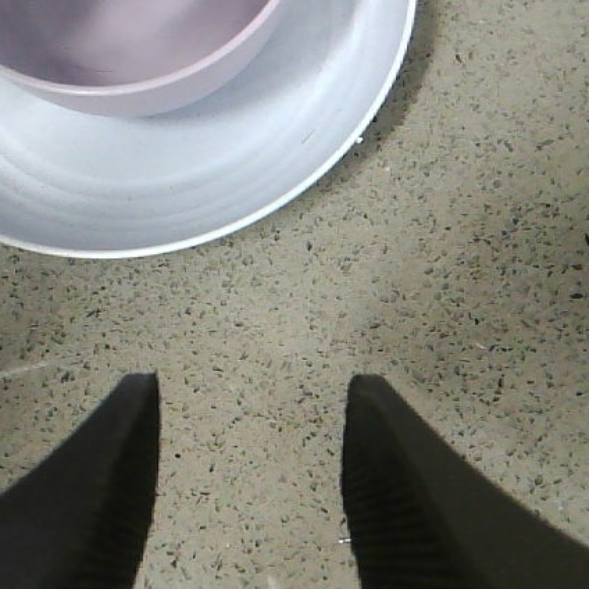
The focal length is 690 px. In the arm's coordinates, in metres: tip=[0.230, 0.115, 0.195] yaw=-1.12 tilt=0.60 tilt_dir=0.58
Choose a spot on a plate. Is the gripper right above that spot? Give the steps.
Plate: at (42, 177)
Spot straight below the gripper: (280, 422)
Gap right in the picture ≈ -0.091 m
Gap up in the picture ≈ 0.090 m
Picture right, in the arm's axes = (cos(yaw), sin(yaw)) = (cos(-1.12), sin(-1.12)) = (0.436, -0.900)
Picture up, in the arm's axes = (-sin(yaw), cos(yaw)) = (0.900, 0.436)
Move = gap right · picture right + gap up · picture up = -0.091 · (0.436, -0.900) + 0.090 · (0.900, 0.436) = (0.041, 0.121) m
Target = tip + move = (0.230, 0.115) + (0.041, 0.121) = (0.271, 0.236) m
Distance to move = √(0.041² + 0.121²) = 0.128 m
Lined up (within 0.02 m)? 0.128 ≥ 0.02, so no
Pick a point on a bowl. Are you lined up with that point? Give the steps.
Bowl: at (110, 28)
Spot straight below the gripper: (280, 422)
Gap right in the picture ≈ -0.070 m
Gap up in the picture ≈ 0.155 m
Picture right, in the arm's axes = (cos(yaw), sin(yaw)) = (cos(-1.12), sin(-1.12)) = (0.436, -0.900)
Picture up, in the arm's axes = (-sin(yaw), cos(yaw)) = (0.900, 0.436)
Move = gap right · picture right + gap up · picture up = -0.070 · (0.436, -0.900) + 0.155 · (0.900, 0.436) = (0.109, 0.131) m
Target = tip + move = (0.230, 0.115) + (0.109, 0.131) = (0.339, 0.246) m
Distance to move = √(0.109² + 0.131²) = 0.170 m
Lined up (within 0.02 m)? 0.170 ≥ 0.02, so no
